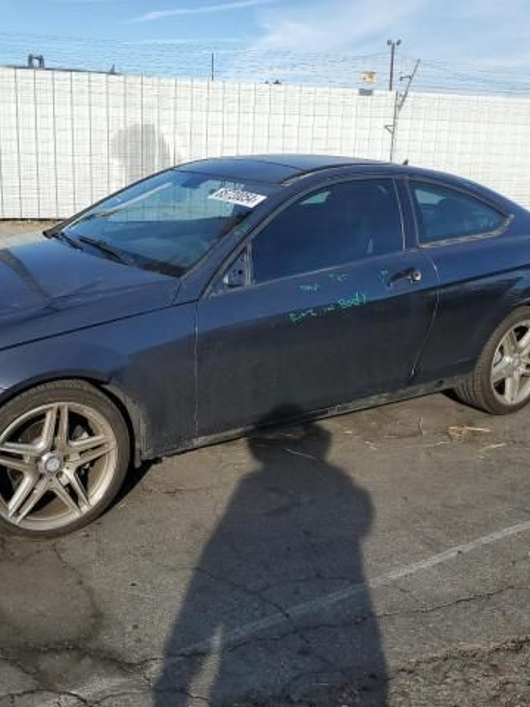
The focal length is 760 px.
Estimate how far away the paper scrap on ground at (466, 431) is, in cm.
494.1
